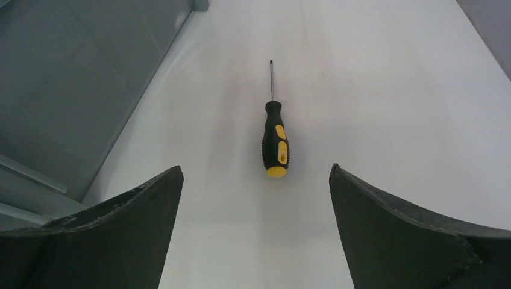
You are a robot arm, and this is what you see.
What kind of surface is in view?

It is a plain, smooth, whitish surface, like a tabletop.

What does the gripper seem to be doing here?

It seems to be getting ready to pick up a screwdriver.

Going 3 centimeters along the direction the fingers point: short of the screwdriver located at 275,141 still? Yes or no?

yes

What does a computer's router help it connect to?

A network, such as the internet

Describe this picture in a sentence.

A black and yellow screwdriver lies on a pale surface, with two dark gripper fingers reaching in from the bottom of the view.

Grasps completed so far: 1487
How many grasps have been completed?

1487 grasps

